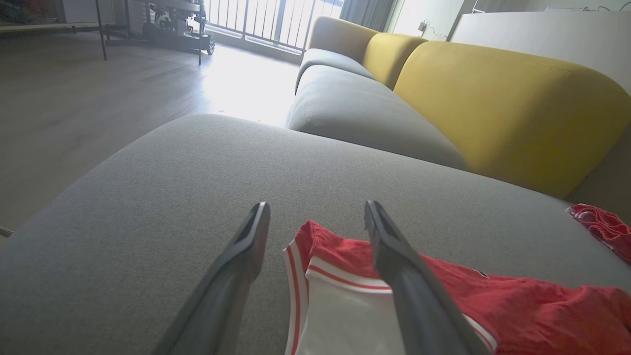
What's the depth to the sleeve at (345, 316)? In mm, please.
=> 178 mm
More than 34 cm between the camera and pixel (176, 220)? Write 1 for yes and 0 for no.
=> 0
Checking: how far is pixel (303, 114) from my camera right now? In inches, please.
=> 28.2 in
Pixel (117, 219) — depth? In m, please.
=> 0.221 m
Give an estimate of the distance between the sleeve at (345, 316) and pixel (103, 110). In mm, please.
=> 1385 mm
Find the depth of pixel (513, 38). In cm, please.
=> 107.0 cm
